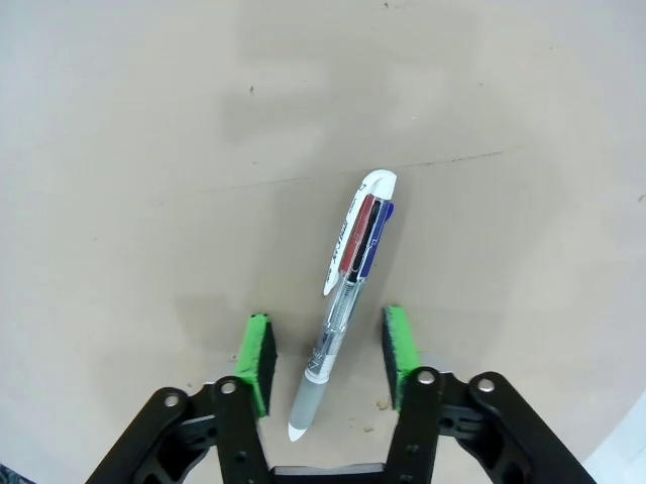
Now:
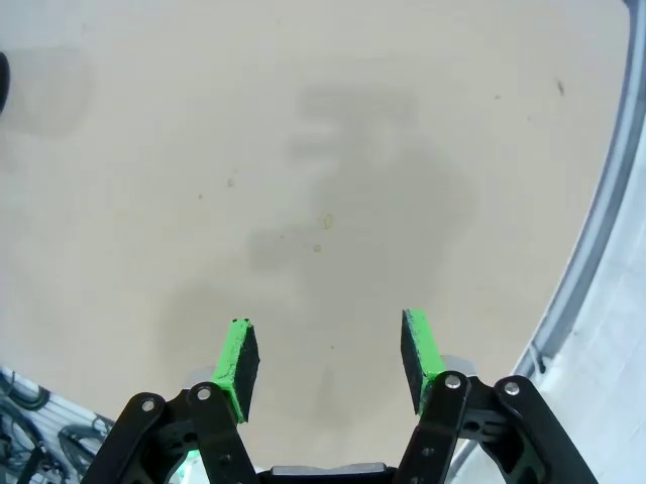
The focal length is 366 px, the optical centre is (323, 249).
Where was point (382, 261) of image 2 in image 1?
hidden
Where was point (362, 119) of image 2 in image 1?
[440, 268]
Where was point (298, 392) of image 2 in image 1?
out of view
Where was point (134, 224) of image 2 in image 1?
[110, 404]
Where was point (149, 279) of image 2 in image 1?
hidden
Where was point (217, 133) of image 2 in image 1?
[188, 308]
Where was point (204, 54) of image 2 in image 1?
[127, 173]
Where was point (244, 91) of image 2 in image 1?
[218, 239]
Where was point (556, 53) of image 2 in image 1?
out of view
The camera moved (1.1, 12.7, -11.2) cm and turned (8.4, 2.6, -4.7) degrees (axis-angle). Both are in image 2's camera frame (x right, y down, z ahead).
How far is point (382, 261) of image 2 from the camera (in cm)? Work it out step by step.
Match in image 1: hidden, so can't triangulate
Estimated depth ≈ 29.0 cm
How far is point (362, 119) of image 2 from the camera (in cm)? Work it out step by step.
Match in image 1: (440, 268)
Lens distortion: small
Without the rotation = (440, 268) rotated by (-8.4, -2.6, 4.7) degrees = (420, 331)
Disparity in y = 331 - 119 = 212 px
Pixels from centre = 331 - 249 = 82 px
Depth = (focal length · move down - pixels from centre · move ahead) / disparity = (366 · 12.7 - 82 · (-11.2)) / 212 = (4648.2 - (-918.4)) / 212 = 5566.6 / 212 = 26.3 cm
